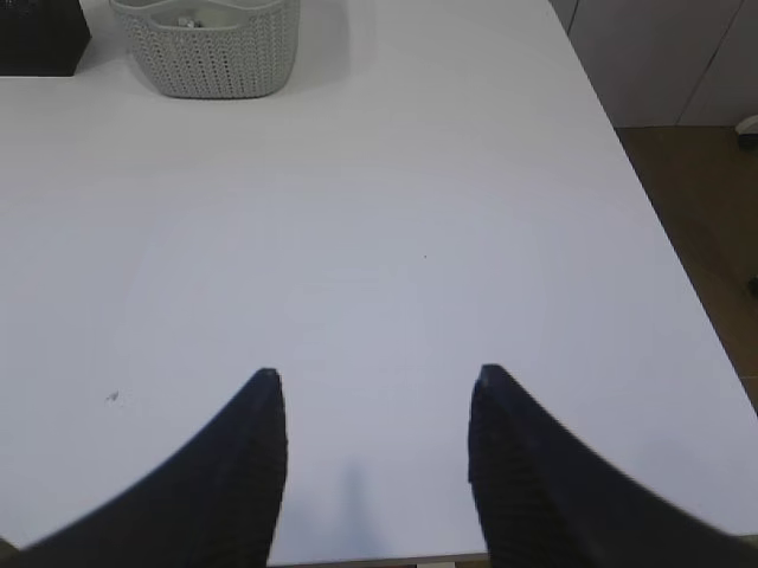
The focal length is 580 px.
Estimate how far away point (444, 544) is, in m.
0.305
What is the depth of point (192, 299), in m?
0.393
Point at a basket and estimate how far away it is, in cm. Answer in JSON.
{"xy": [198, 47], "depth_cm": 47.9}
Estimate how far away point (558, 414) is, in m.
0.352
